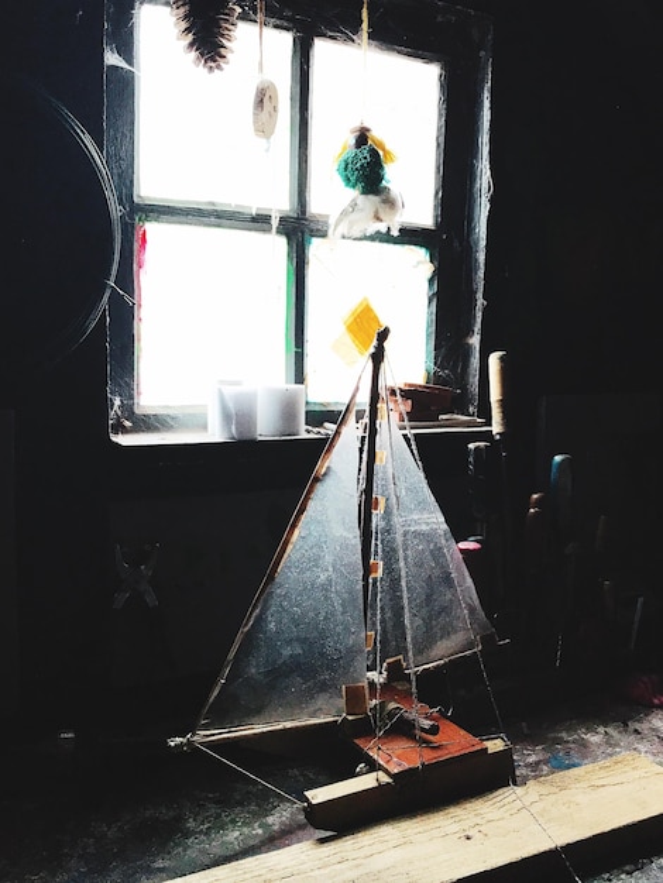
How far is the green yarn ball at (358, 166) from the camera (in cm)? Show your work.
Endpoints: (364, 145), (364, 195)
Physical size ~ 13.6 cm
Size in the image = 195 - 145 = 50 px
Focal length ~ 780 px
Depth = focal length * physical size / size in the image = 780 * 13.6 / 50 = 212.2 cm
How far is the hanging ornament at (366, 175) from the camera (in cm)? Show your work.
Endpoints: (365, 125), (352, 238)
Physical size ~ 32.3 cm
Size in the image = sqrt((365 - 352)**2 + (238 - 125)**2) = 114 px
Depth = focal length * physical size / size in the image = 780 * 32.3 / 114 = 221.0 cm
